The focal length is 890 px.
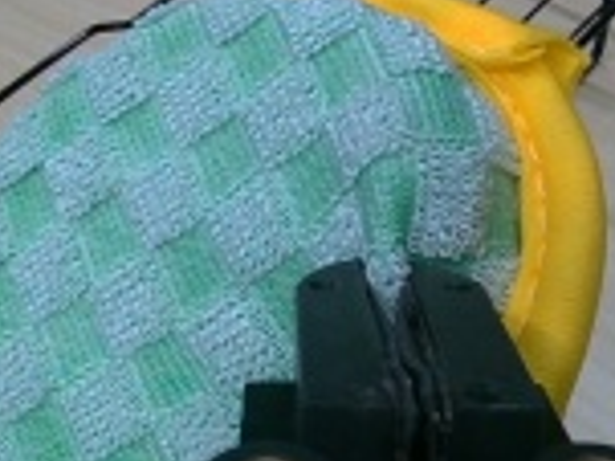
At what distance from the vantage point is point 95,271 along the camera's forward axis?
13.4 centimetres

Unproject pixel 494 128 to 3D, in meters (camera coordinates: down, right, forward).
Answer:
(-0.014, 0.026, 0.124)

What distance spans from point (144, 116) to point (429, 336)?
0.07 m

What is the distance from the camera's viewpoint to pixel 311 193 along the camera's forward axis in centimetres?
11.8

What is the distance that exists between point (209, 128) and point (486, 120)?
0.132ft

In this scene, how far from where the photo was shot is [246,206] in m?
0.12

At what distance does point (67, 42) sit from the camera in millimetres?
400

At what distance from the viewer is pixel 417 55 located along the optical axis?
118 mm

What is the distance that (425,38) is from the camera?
119mm

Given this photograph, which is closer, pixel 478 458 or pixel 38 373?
pixel 478 458

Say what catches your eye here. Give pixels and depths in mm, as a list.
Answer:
- round pot holder (221,283): 120 mm

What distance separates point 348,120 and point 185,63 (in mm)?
35

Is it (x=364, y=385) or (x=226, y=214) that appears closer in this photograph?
(x=364, y=385)

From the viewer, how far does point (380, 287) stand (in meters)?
0.11

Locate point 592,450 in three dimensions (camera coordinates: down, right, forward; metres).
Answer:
(0.018, 0.024, 0.073)

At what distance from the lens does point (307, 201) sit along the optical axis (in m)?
0.12

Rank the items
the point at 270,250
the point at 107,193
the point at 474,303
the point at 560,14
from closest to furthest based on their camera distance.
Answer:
the point at 474,303, the point at 270,250, the point at 107,193, the point at 560,14
